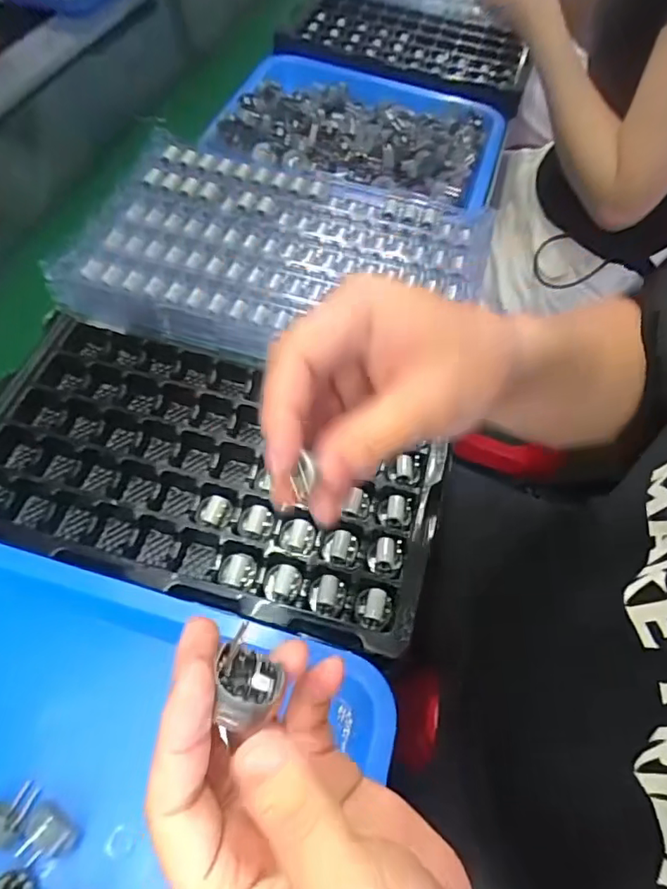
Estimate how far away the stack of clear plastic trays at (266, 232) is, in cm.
50.2
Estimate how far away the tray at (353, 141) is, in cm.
64.1
